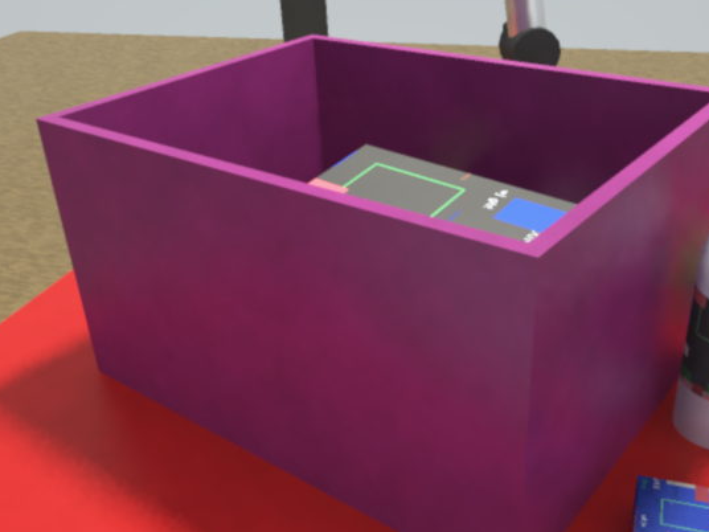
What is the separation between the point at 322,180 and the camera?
0.60 meters

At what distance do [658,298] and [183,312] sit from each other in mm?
322

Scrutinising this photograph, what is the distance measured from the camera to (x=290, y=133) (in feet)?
2.61

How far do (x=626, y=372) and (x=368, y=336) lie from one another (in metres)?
0.18

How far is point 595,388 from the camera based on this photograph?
484 mm

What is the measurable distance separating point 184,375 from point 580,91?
37.0cm

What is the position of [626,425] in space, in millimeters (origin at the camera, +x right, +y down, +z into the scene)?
(187, 109, 559)

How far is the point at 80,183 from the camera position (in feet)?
1.95

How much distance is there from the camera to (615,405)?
1.726 ft

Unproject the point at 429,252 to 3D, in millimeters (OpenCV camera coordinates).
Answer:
(37, -7, 408)

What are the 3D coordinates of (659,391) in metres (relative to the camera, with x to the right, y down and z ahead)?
(0.227, 0.093, 0.606)

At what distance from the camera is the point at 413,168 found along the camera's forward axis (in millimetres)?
602

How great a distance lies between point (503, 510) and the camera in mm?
448

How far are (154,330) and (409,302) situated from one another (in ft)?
0.84

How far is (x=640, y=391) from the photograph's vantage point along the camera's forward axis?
1.854 feet

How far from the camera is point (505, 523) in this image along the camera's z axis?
45.1 cm
